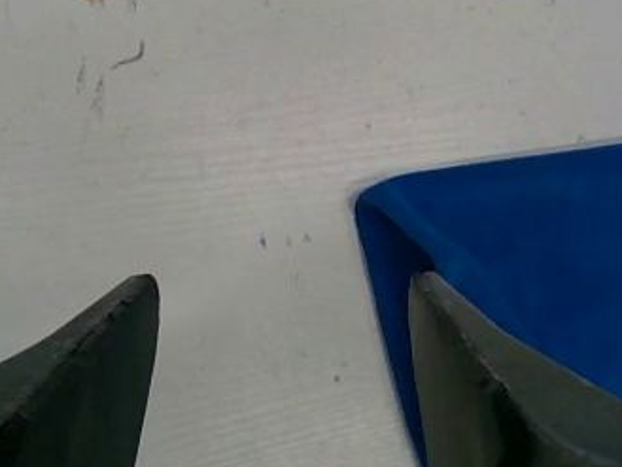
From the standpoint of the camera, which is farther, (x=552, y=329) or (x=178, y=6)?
(x=552, y=329)

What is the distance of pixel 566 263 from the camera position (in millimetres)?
332

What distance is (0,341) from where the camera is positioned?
0.276 metres

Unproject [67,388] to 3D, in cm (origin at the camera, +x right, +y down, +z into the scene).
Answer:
(-3.1, 1.9, 9.5)

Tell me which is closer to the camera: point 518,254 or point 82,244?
point 82,244

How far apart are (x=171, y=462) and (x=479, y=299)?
0.464ft

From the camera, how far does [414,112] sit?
0.320 meters

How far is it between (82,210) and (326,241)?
0.097 m

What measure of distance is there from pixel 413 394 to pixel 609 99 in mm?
168

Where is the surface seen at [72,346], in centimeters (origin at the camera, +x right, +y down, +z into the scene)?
(-3.3, 1.6, 10.6)

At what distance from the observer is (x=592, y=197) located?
33.8 centimetres

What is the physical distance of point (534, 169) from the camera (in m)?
0.332

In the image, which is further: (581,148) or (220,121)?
(581,148)

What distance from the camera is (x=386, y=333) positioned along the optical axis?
31.1 cm

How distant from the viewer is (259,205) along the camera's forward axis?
11.86 inches

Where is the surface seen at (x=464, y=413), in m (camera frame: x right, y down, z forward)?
(0.021, 0.024, 0.101)

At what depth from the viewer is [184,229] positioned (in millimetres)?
293

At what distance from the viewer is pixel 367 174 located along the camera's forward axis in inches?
12.34

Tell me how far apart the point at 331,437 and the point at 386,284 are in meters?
0.065

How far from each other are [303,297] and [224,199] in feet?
0.169

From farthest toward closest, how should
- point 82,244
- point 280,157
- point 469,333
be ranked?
point 280,157, point 82,244, point 469,333

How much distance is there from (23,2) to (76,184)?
73mm

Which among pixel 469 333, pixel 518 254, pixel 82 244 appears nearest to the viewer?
pixel 469 333
